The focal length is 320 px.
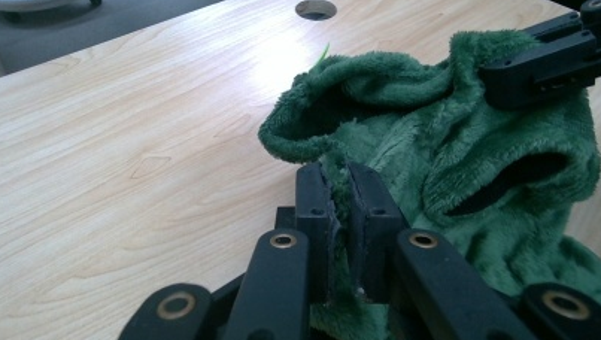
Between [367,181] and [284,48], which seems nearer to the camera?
[367,181]

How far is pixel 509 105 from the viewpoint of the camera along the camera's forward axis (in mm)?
136

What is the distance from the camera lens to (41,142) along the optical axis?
0.851ft

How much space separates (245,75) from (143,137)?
11.0 centimetres

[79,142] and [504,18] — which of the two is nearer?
[79,142]

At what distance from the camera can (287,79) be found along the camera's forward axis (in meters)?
0.308

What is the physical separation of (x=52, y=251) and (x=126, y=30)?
1.320 meters

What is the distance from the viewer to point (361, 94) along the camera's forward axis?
5.91 inches

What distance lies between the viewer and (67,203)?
0.227 m

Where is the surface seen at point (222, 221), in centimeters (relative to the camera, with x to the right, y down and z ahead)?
(-5.3, 3.5, 22.0)

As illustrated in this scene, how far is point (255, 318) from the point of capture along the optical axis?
51 mm

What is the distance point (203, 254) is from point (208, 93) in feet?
0.505

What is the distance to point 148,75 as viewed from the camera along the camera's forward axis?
0.309 metres

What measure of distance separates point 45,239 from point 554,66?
28.8 cm

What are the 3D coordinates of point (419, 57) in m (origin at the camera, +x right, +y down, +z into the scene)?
(0.122, -0.115, 0.330)

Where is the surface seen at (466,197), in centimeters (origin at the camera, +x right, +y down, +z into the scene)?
(6.4, 1.1, 12.5)

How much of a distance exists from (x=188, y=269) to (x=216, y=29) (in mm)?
268

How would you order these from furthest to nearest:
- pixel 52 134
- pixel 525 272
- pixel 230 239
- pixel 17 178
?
pixel 52 134 → pixel 17 178 → pixel 230 239 → pixel 525 272

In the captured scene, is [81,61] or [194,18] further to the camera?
[194,18]

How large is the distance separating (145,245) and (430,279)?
0.648 feet

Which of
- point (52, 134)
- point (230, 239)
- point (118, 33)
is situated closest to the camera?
point (230, 239)

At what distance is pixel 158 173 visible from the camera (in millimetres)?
243

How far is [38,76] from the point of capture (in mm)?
305
